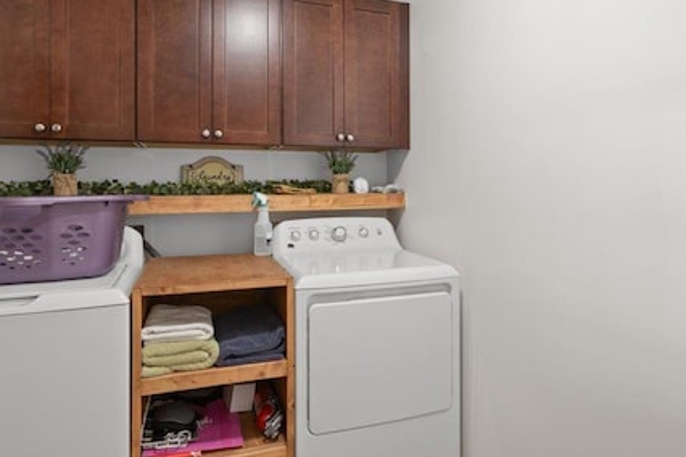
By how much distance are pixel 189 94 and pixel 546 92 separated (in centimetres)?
151

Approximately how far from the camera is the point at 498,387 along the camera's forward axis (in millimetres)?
1788

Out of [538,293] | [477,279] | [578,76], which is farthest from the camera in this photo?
[477,279]

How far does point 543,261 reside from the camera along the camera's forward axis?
4.97ft

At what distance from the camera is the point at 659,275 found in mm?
1131

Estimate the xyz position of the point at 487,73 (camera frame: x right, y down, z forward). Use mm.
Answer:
(583, -630, 1725)

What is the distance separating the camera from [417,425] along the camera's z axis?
1.90m

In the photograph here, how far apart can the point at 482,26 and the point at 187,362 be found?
1.70 meters

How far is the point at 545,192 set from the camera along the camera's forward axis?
4.86ft

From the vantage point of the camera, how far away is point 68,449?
4.78 feet

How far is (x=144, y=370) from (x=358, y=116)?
148 centimetres

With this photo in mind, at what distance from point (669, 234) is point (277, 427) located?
1.48 meters

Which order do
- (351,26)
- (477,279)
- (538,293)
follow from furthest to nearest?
(351,26), (477,279), (538,293)

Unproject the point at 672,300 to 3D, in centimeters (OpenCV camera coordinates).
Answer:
(82, 17, 111)

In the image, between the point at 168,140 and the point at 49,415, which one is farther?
the point at 168,140

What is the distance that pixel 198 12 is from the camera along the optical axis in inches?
77.8

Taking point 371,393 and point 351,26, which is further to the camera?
point 351,26

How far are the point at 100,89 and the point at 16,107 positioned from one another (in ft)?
1.02

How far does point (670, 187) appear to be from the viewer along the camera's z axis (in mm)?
1076

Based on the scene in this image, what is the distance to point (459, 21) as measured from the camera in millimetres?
1870

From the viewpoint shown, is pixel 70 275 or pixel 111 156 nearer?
pixel 70 275

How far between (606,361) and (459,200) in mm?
861

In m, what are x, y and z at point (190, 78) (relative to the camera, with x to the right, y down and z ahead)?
(-0.69, -0.69, 2.00)
